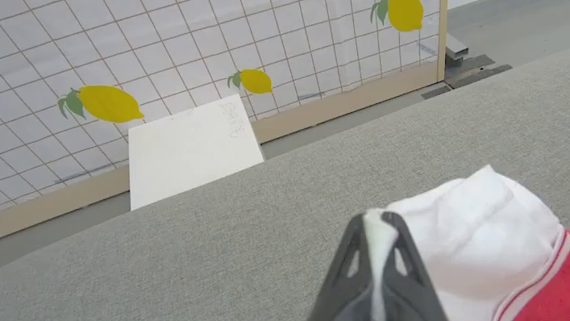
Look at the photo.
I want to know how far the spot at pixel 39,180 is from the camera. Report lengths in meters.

The camera is 0.853 m from the spot at pixel 39,180.

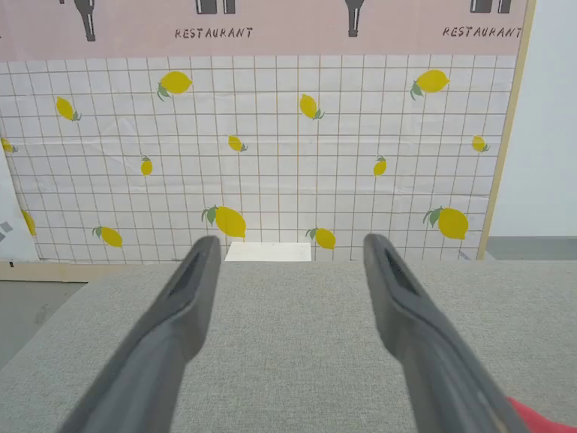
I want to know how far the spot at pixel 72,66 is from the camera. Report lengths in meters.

The camera is 0.839 m from the spot at pixel 72,66.

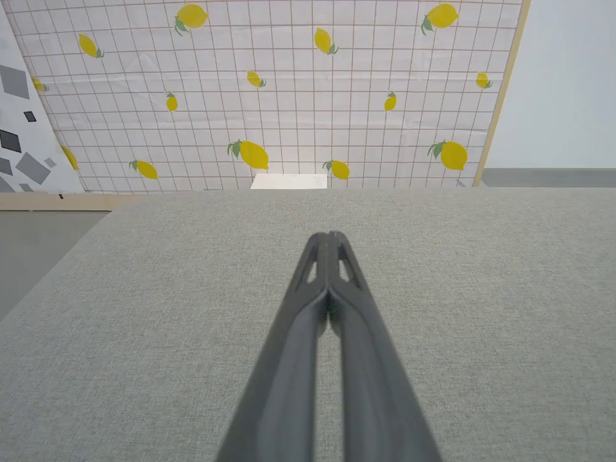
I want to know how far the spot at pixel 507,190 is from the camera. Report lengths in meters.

The camera is 0.432 m from the spot at pixel 507,190.

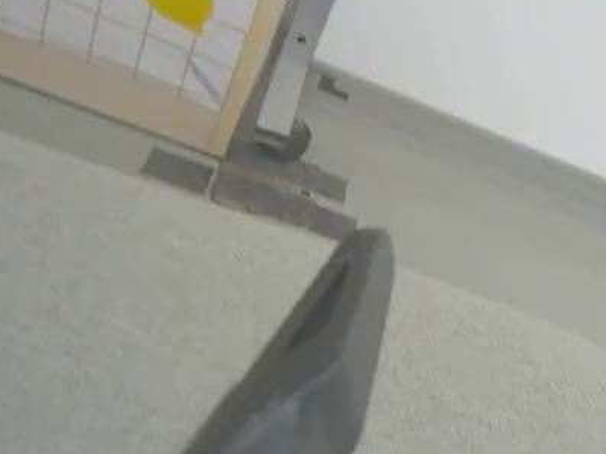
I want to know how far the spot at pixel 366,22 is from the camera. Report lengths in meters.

The camera is 1.015 m from the spot at pixel 366,22.

